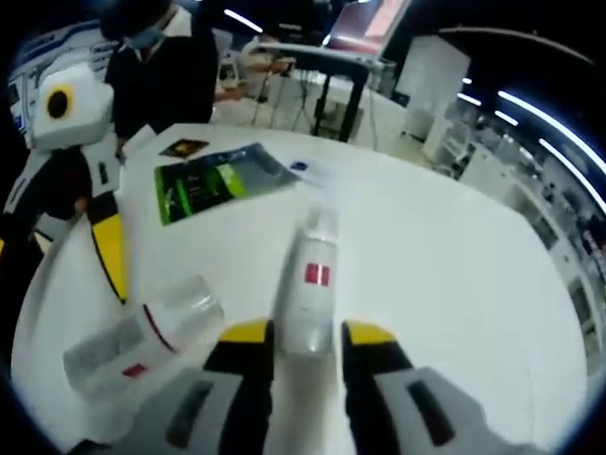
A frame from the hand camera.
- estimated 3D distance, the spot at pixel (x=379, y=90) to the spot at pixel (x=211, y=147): 5.149 metres
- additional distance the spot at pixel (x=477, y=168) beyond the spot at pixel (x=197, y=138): 1.595 metres
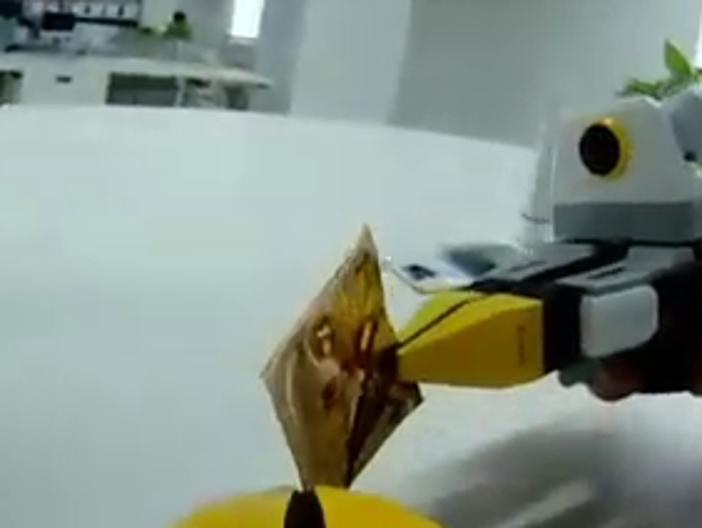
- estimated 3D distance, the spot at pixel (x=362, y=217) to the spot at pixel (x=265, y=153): 0.275 metres
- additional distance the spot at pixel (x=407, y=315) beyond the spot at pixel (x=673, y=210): 0.165 metres
